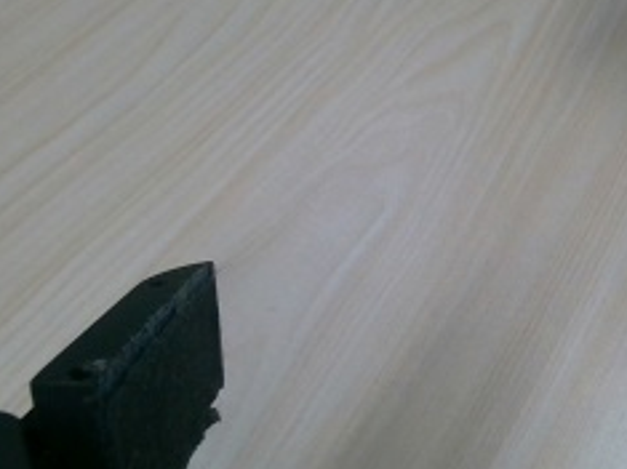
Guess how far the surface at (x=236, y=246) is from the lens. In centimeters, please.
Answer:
~22.9 centimeters
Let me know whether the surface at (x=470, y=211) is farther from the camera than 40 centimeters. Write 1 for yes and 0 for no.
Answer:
0
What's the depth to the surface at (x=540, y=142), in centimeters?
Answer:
~24.3 centimeters
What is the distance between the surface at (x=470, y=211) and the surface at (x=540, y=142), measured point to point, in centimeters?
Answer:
~4.9 centimeters
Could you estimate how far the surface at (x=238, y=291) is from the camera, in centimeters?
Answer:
~21.9 centimeters
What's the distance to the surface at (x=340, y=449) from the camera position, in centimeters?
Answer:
~18.7 centimeters
